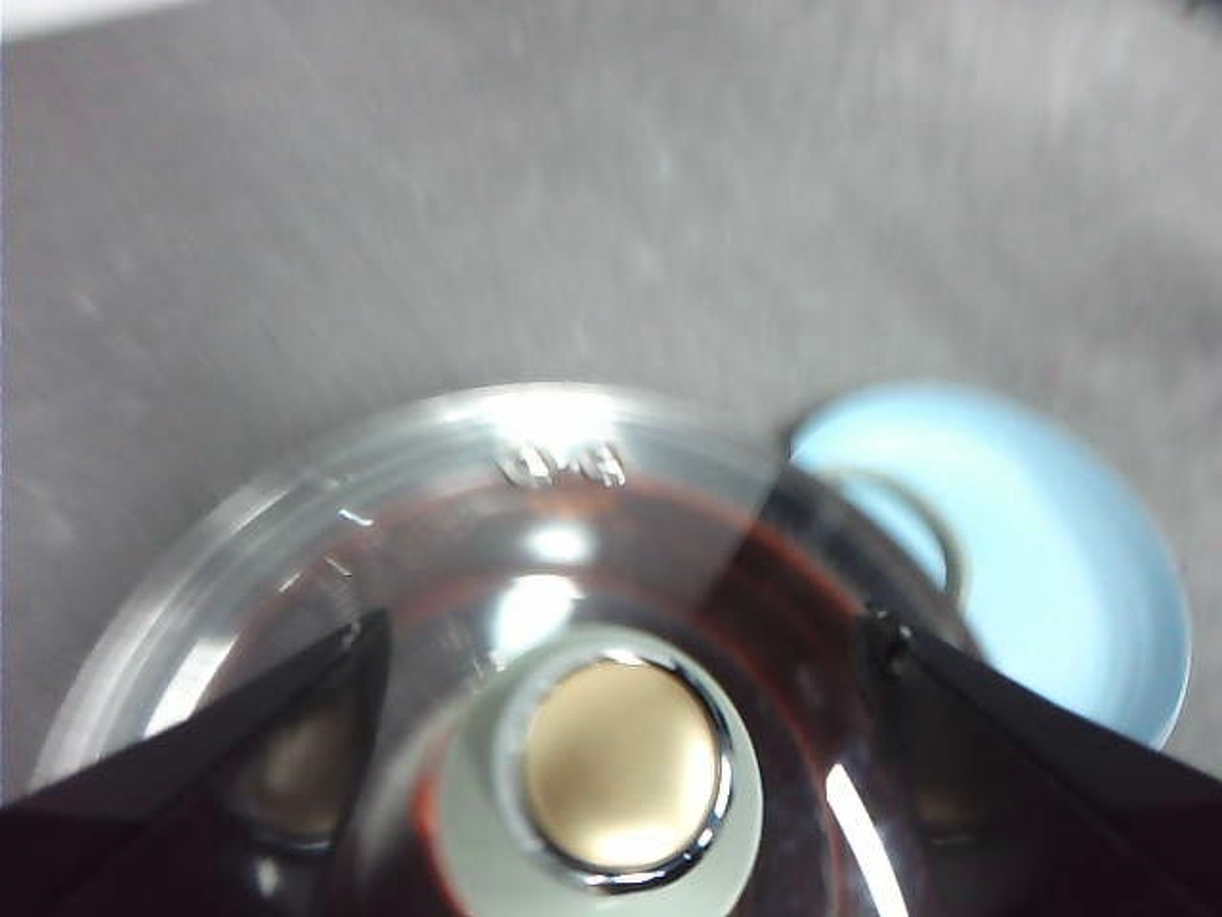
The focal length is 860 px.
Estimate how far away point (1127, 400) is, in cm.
47.9
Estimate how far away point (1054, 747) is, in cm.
8.7
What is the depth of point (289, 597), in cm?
24.3
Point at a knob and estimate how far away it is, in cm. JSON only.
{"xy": [621, 767], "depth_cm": 15.9}
